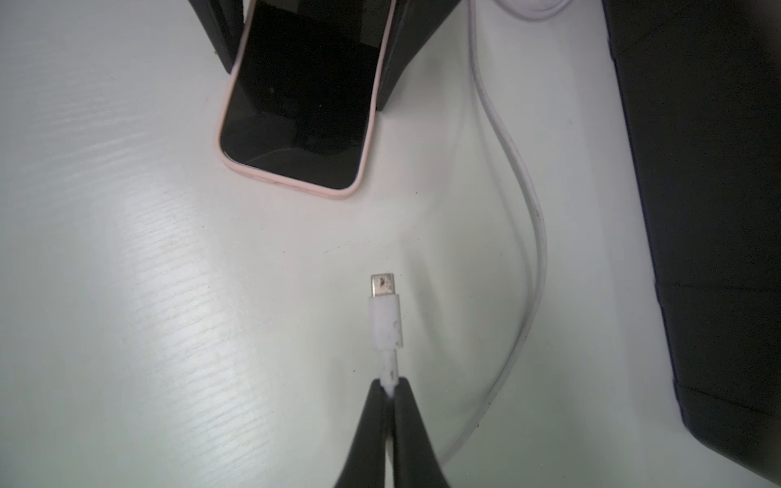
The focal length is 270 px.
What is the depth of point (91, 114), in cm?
13.4
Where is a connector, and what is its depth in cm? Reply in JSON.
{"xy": [383, 302], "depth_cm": 8.8}
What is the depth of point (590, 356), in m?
0.20
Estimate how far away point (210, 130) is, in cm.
14.6
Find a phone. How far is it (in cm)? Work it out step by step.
Location: (294, 134)
Edges: (231, 73), (375, 101)
Size in pixels = sqrt((375 - 231)**2 + (101 - 73)**2) = 147 px
Real size ~ 7.9 cm
Depth = focal length * real size / size in pixels = 270 * 7.9 / 147 = 14.5 cm
